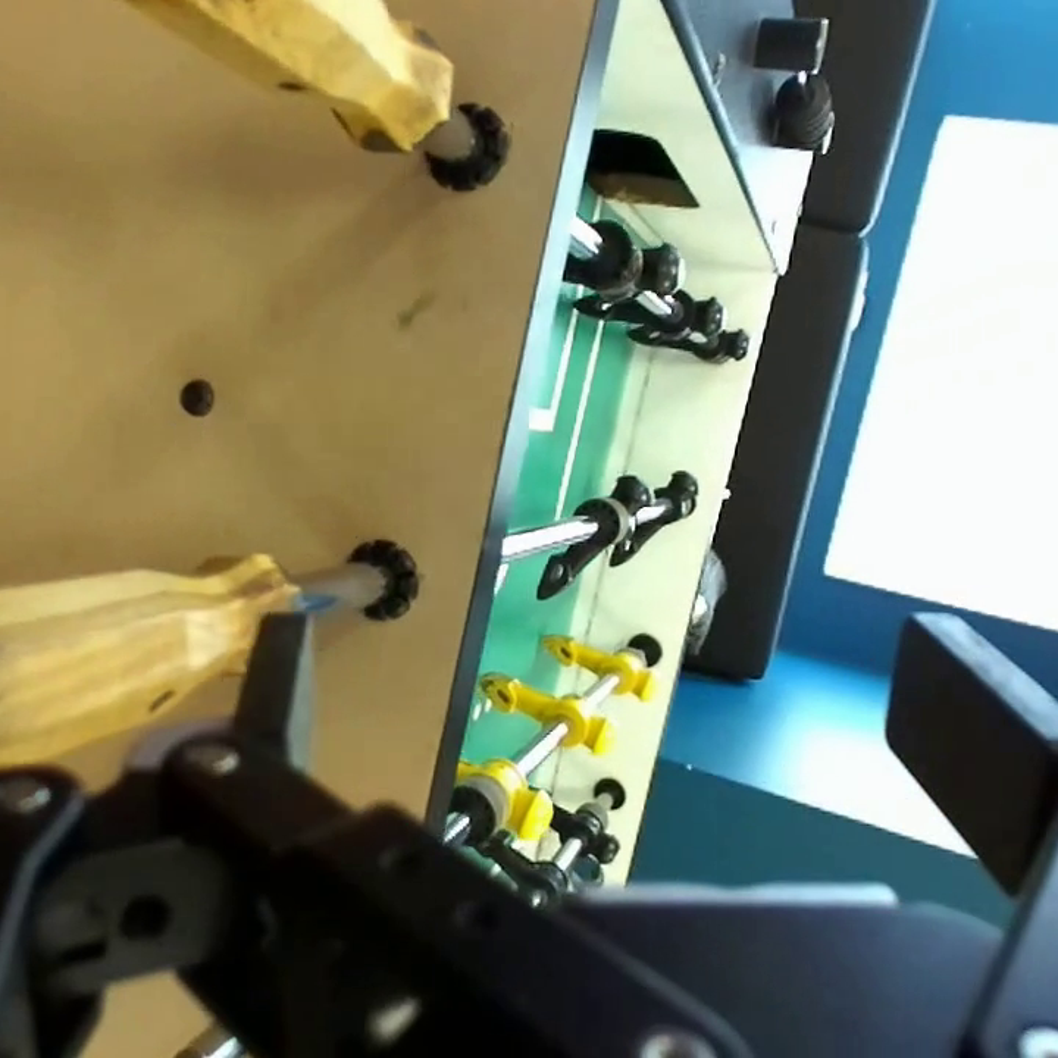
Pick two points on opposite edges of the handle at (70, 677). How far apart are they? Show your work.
Physical size ≈ 3.2 cm
Opposite edges: (58, 582), (80, 745)
Apparent size = √((80 − 58)² + (745 − 582)²) = 164 px
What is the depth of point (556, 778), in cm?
112.0
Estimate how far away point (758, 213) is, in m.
0.771
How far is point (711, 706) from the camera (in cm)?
266.6
